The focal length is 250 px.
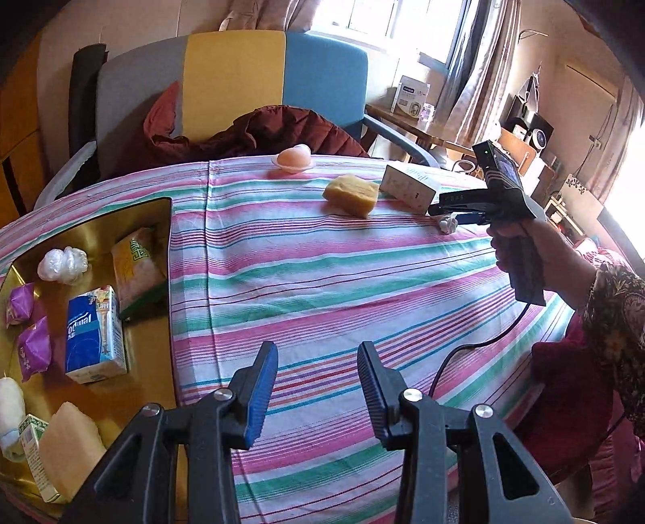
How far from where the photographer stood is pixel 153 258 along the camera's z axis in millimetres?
190

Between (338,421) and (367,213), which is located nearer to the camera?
(338,421)

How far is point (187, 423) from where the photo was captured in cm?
6.1

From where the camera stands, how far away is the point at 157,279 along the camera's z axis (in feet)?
0.57

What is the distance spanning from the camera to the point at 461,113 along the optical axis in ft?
3.82

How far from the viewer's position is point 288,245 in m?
0.26

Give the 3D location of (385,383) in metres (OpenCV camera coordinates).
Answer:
(0.024, 0.036, 0.079)

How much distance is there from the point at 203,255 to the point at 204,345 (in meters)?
0.10

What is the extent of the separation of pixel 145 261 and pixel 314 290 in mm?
159

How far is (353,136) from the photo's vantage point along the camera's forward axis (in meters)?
0.95

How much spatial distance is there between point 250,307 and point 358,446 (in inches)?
5.52

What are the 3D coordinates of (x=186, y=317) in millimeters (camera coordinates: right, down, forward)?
(-110, 30, 188)

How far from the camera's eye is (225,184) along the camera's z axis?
0.34m

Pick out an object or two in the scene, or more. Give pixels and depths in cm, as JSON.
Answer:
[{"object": "gold tray", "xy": [157, 210], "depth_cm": 21.3}]

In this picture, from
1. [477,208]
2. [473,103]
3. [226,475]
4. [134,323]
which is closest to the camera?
[226,475]

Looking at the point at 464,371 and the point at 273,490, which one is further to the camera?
the point at 464,371

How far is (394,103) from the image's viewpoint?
1019 millimetres

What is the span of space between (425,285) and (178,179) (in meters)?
0.39
